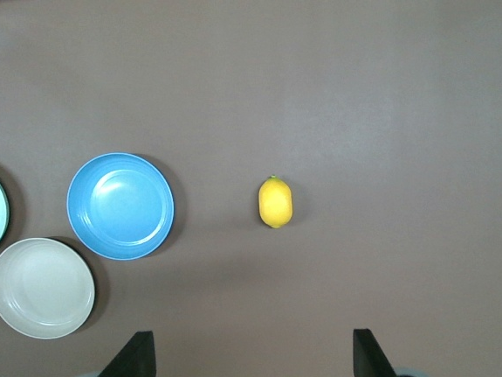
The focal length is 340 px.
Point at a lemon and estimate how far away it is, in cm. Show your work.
Position in the image: (276, 197)
Edges: (273, 175), (277, 227)
Size in the image = sqrt((277 - 273)^2 + (227 - 175)^2) = 52 px
Physical size ≈ 9.2 cm
Distance = focal length * physical size / size in the image = 340 * 9.2 / 52 = 60.2 cm
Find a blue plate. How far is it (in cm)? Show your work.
Position in the image: (120, 203)
Edges: (67, 206), (173, 206)
Size in the image = 173 - 67 = 106 px
Physical size ≈ 19.4 cm
Distance = focal length * physical size / size in the image = 340 * 19.4 / 106 = 62.2 cm
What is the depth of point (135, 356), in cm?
12.8
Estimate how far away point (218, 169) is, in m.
0.628
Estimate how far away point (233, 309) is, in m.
0.660
